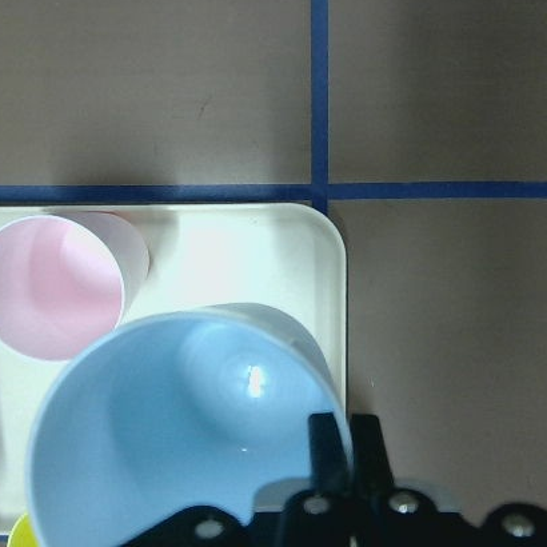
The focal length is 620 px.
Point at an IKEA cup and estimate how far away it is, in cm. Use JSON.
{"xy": [184, 410], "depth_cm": 20.9}
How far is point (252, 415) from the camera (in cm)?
21.7
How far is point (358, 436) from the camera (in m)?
0.144
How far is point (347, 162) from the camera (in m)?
0.373
